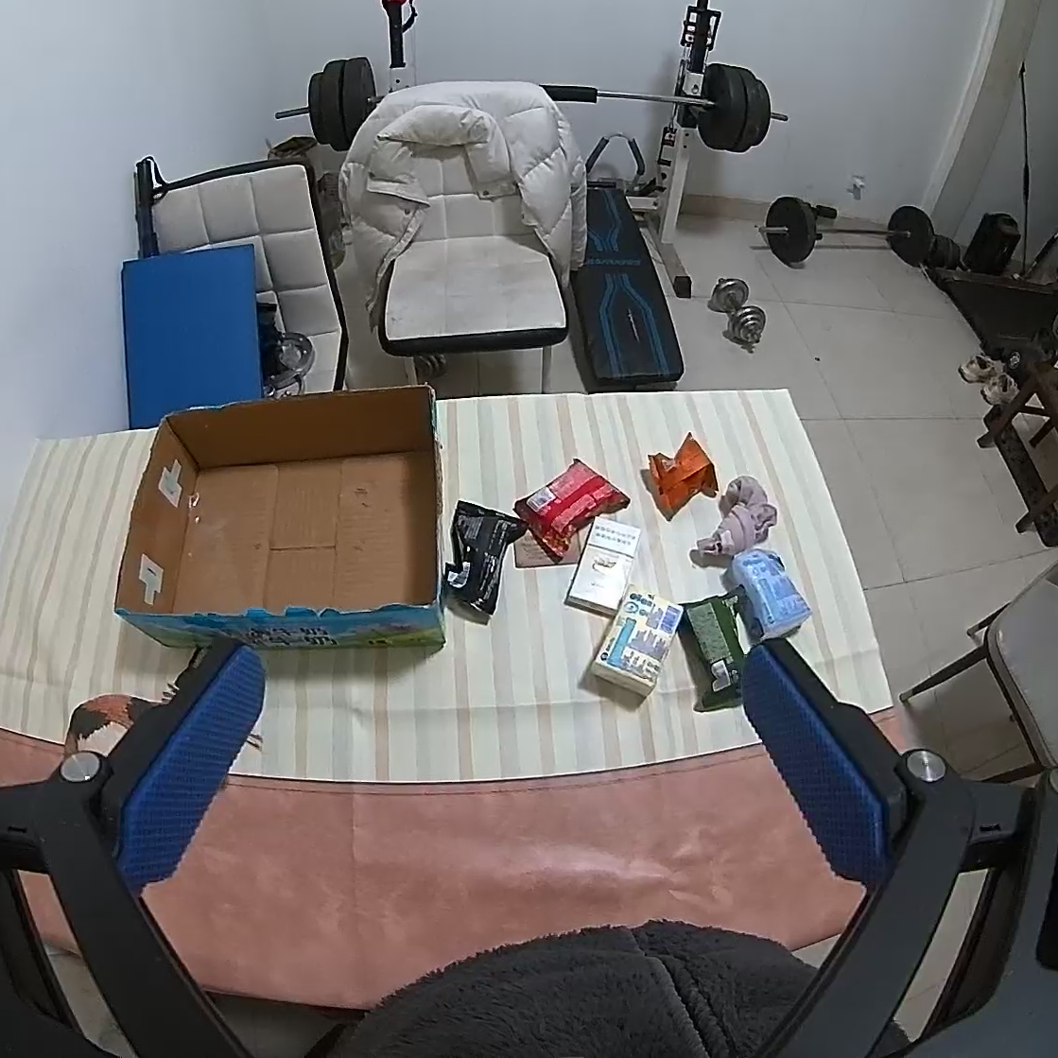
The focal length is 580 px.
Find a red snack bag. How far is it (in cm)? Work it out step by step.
Position in the image: (563, 505)
Opposite edges: (533, 533), (605, 478)
Size in pixels = √((605 - 533)² + (533 - 478)²) = 91 px
True size ≈ 10.2 cm
Depth = focal length · true size / size in pixels = 580 · 10.2 / 91 = 65.0 cm
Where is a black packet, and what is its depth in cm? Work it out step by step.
Position in the image: (484, 535)
Opposite edges: (459, 600), (494, 510)
Size in pixels = √((494 - 459)² + (600 - 510)²) = 97 px
True size ≈ 10.7 cm
Depth = focal length · true size / size in pixels = 580 · 10.7 / 97 = 64.0 cm
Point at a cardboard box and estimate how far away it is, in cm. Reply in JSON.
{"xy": [285, 522], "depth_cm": 64.0}
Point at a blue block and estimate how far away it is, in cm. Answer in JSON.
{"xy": [190, 304], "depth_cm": 100.3}
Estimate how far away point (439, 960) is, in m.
0.39
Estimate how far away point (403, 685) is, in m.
0.55
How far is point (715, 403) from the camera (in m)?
0.75
